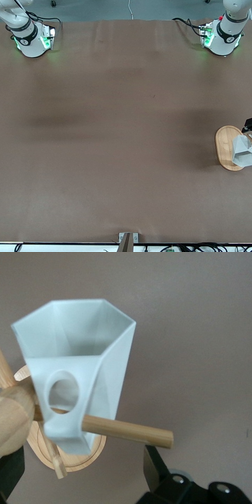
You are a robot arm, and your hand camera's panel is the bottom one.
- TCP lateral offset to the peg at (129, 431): 1.1in right
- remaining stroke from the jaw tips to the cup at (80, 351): 0.9in
